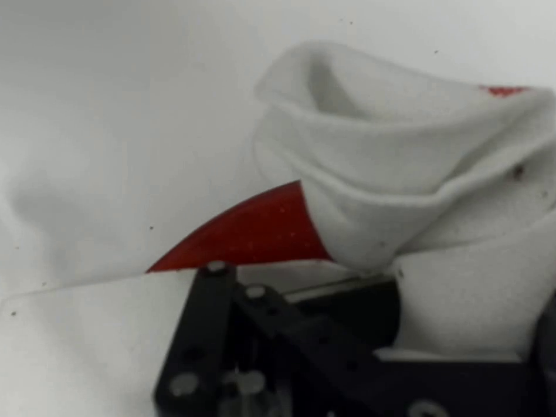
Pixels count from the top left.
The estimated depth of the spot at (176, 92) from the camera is 21 cm.
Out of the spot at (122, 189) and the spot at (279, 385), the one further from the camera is the spot at (122, 189).
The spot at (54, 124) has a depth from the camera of 22 cm.
